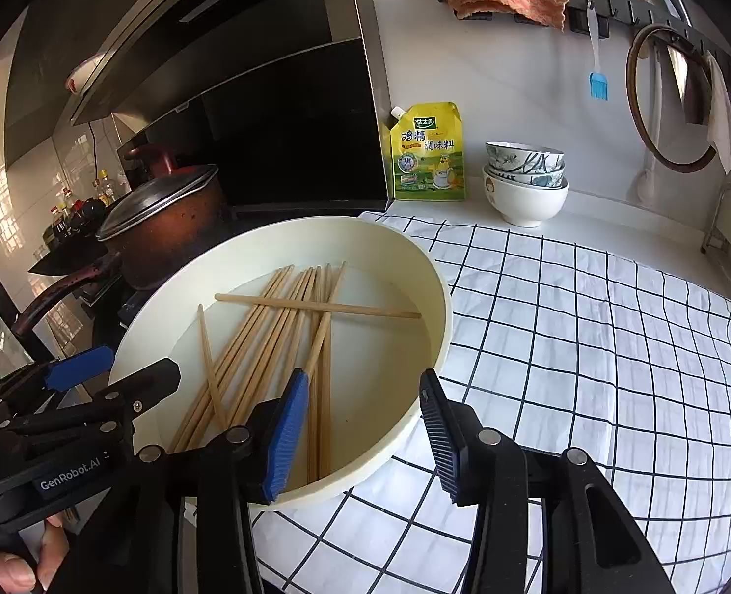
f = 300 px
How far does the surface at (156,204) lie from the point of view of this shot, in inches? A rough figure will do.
Estimated at 10 in.
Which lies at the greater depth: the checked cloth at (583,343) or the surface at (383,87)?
The surface at (383,87), I'd say.
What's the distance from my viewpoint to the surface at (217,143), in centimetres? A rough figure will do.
The camera is 53 cm from the surface at (217,143).
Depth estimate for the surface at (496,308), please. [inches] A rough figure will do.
Depth: 11 in.
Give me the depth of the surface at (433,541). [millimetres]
About 140 mm from the camera.
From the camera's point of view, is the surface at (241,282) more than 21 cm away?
Yes.
